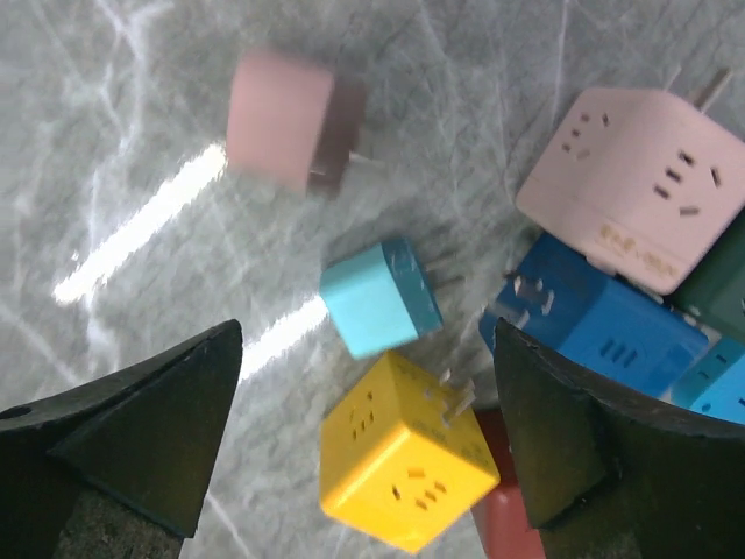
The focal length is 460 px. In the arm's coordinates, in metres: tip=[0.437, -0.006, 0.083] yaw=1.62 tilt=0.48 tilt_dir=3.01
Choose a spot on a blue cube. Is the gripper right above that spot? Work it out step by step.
Blue cube: pixel (605, 320)
Spot straight below the gripper: (359, 278)
Gap right in the image ≈ 0.091 m
Gap up in the image ≈ -0.006 m
Image right, in the arm's axes = (cos(yaw), sin(yaw)) = (cos(1.62), sin(1.62)) = (-0.049, 0.999)
Image up, in the arm's axes = (-sin(yaw), cos(yaw)) = (-0.999, -0.049)
Move = gap right × image right + gap up × image up = 0.091 × (-0.049, 0.999) + (-0.006) × (-0.999, -0.049) = (0.002, 0.091) m
Target = tip + move = (0.437, -0.006) + (0.002, 0.091) = (0.439, 0.085) m
Length of the move = √(0.002² + 0.091²) = 0.091 m
Lined up (within 0.02 m)? 0.091 ≥ 0.02, so no
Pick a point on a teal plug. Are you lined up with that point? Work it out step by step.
Teal plug: pixel (378, 297)
Spot straight below the gripper: (359, 278)
Gap right in the image ≈ 0.008 m
Gap up in the image ≈ -0.008 m
Image right, in the arm's axes = (cos(yaw), sin(yaw)) = (cos(1.62), sin(1.62)) = (-0.049, 0.999)
Image up, in the arm's axes = (-sin(yaw), cos(yaw)) = (-0.999, -0.049)
Move = gap right × image right + gap up × image up = 0.008 × (-0.049, 0.999) + (-0.008) × (-0.999, -0.049) = (0.008, 0.008) m
Target = tip + move = (0.437, -0.006) + (0.008, 0.008) = (0.445, 0.002) m
Length of the move = √(0.008² + 0.008²) = 0.011 m
Lined up (within 0.02 m)? 0.011 < 0.02, so yes
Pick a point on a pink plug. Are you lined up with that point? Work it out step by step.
Pink plug: pixel (291, 122)
Spot straight below the gripper: (359, 278)
Gap right in the image ≈ -0.021 m
Gap up in the image ≈ 0.064 m
Image right, in the arm's axes = (cos(yaw), sin(yaw)) = (cos(1.62), sin(1.62)) = (-0.049, 0.999)
Image up, in the arm's axes = (-sin(yaw), cos(yaw)) = (-0.999, -0.049)
Move = gap right × image right + gap up × image up = -0.021 × (-0.049, 0.999) + 0.064 × (-0.999, -0.049) = (-0.063, -0.024) m
Target = tip + move = (0.437, -0.006) + (-0.063, -0.024) = (0.374, -0.030) m
Length of the move = √((-0.063)² + (-0.024)²) = 0.067 m
Lined up (within 0.02 m)? 0.067 ≥ 0.02, so no
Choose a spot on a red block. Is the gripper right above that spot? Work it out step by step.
Red block: pixel (501, 518)
Spot straight below the gripper: (359, 278)
Gap right in the image ≈ 0.063 m
Gap up in the image ≈ -0.115 m
Image right, in the arm's axes = (cos(yaw), sin(yaw)) = (cos(1.62), sin(1.62)) = (-0.049, 0.999)
Image up, in the arm's axes = (-sin(yaw), cos(yaw)) = (-0.999, -0.049)
Move = gap right × image right + gap up × image up = 0.063 × (-0.049, 0.999) + (-0.115) × (-0.999, -0.049) = (0.112, 0.069) m
Target = tip + move = (0.437, -0.006) + (0.112, 0.069) = (0.549, 0.063) m
Length of the move = √(0.112² + 0.069²) = 0.132 m
Lined up (within 0.02 m)? 0.132 ≥ 0.02, so no
